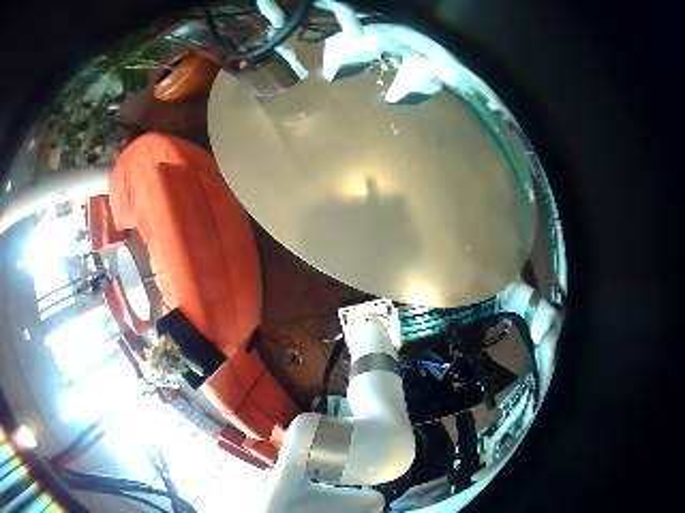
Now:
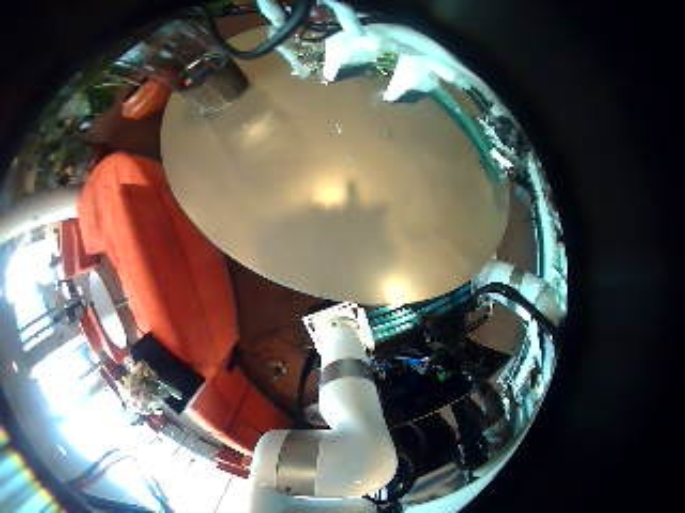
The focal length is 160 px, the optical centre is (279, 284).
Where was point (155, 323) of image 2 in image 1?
[184, 300]
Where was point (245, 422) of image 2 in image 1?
[255, 404]
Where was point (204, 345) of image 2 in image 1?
[229, 325]
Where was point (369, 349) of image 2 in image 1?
[395, 348]
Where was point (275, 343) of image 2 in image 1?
[294, 331]
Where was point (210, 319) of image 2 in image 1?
[237, 301]
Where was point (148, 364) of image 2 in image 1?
[172, 339]
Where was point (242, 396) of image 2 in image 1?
[256, 379]
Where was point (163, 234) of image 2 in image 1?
[199, 214]
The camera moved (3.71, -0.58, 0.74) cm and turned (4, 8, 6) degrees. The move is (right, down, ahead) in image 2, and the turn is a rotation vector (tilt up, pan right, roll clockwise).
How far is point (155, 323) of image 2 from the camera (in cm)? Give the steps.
Match in image 1: (184, 300)
Lens distortion: too large to triangulate
Depth ≈ 59.7 cm
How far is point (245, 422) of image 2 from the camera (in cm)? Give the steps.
Match in image 1: (255, 404)
Lens distortion: too large to triangulate
Depth ≈ 110.5 cm
